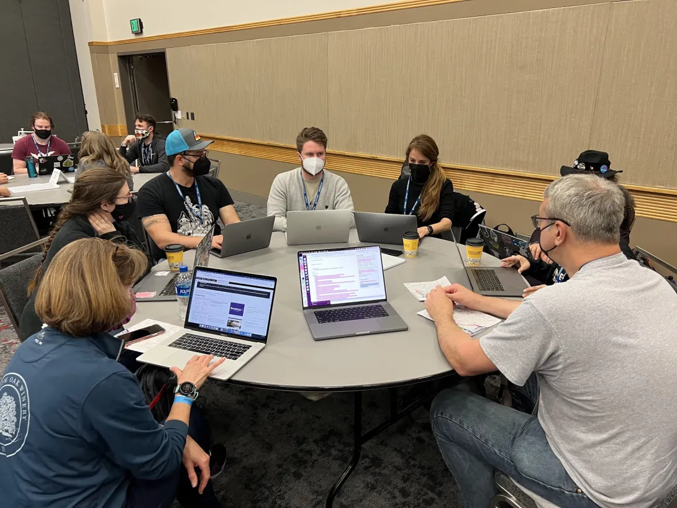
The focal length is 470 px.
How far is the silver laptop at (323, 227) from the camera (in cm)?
271.7
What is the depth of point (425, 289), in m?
2.21
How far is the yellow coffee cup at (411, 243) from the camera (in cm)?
260.0
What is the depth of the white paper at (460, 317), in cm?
186.4
